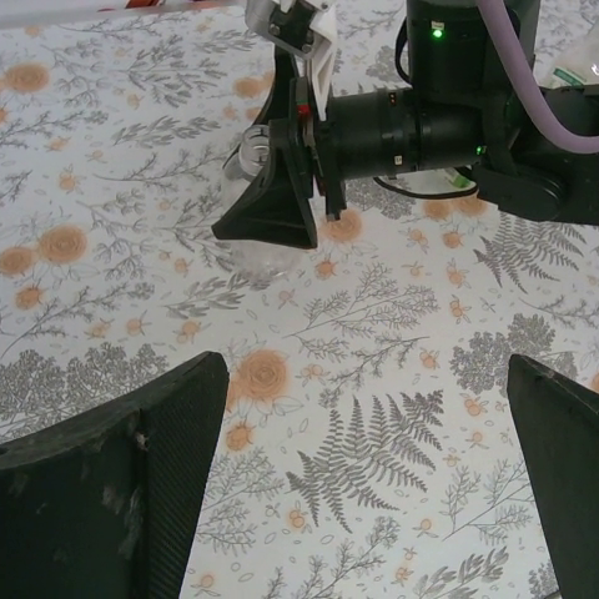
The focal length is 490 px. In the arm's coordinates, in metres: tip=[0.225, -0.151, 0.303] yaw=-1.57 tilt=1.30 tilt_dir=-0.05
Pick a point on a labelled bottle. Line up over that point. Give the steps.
Labelled bottle: pixel (597, 59)
Going straight down, the gripper lands at: (304, 465)
Gap right in the picture ≈ 0.240 m
Gap up in the picture ≈ 0.343 m
Picture right, in the arm's axes = (cos(yaw), sin(yaw)) = (cos(-1.57), sin(-1.57)) = (0.001, -1.000)
Picture up, in the arm's axes = (-sin(yaw), cos(yaw)) = (1.000, 0.001)
Move = gap right * picture right + gap up * picture up = 0.240 * (0.001, -1.000) + 0.343 * (1.000, 0.001) = (0.343, -0.240) m
Goal = tip + move = (0.225, -0.151) + (0.343, -0.240) = (0.568, -0.391) m
Length of the move = sqrt(0.343^2 + (-0.240)^2) = 0.419 m
Lined up before moving (within 0.02 m)? 0.419 >= 0.02, so no
